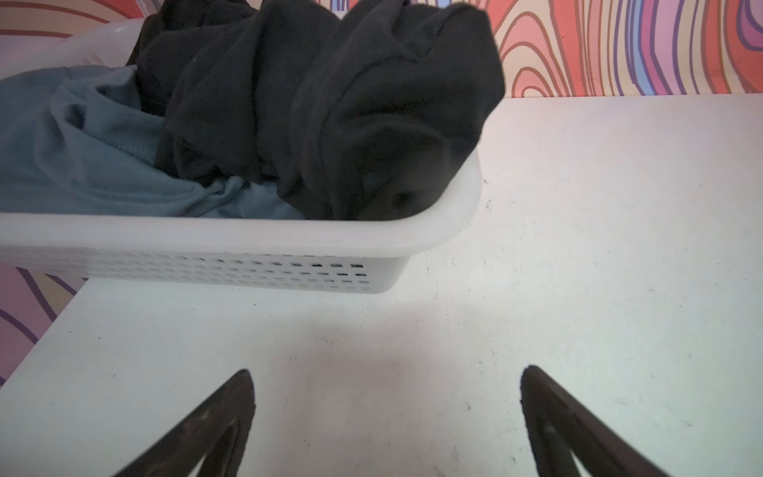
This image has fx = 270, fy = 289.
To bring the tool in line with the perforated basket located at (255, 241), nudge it left.
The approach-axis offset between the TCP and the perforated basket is 22 mm.
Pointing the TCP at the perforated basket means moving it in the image up.
